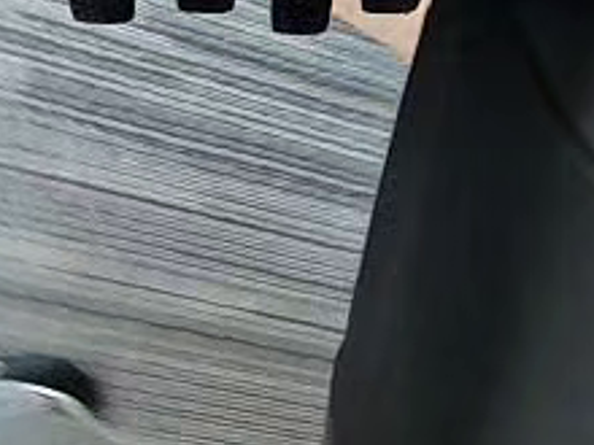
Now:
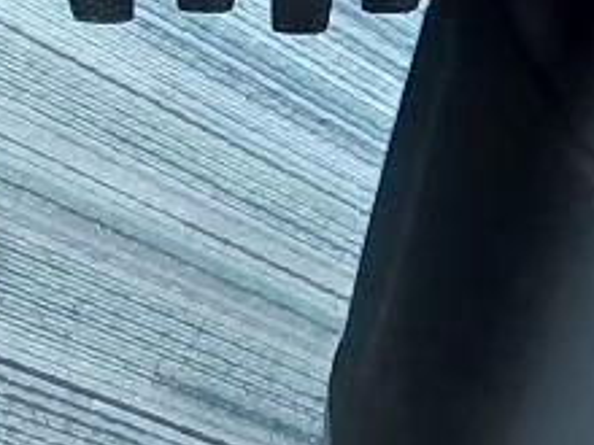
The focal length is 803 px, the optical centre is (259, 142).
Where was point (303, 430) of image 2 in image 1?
out of view
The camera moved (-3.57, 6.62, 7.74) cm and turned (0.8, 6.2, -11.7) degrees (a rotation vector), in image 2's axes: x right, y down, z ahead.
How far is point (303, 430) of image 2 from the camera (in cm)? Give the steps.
Same point in image 1: out of view, so can't triangulate
Depth by eye ≈ 53.8 cm
